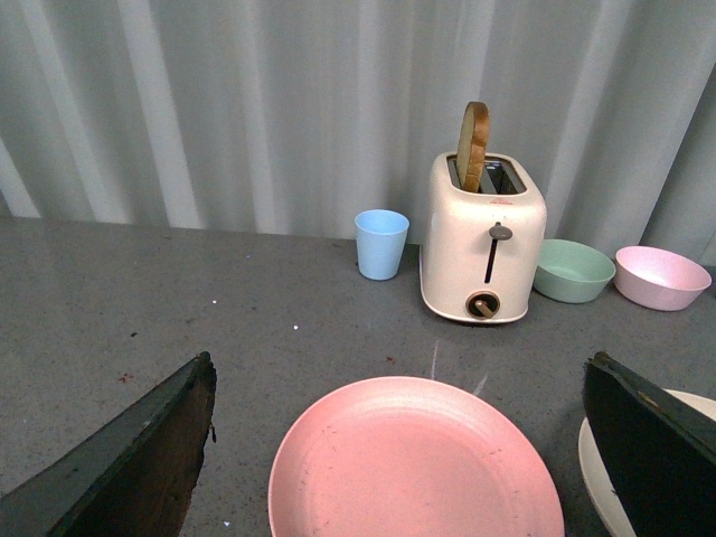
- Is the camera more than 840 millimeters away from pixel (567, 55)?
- No
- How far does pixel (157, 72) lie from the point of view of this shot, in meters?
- 0.645 meters
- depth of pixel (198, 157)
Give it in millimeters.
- 728 millimeters
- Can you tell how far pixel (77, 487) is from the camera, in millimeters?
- 61 millimeters
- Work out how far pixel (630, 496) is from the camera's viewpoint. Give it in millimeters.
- 84 millimeters
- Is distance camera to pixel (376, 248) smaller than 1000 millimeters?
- Yes
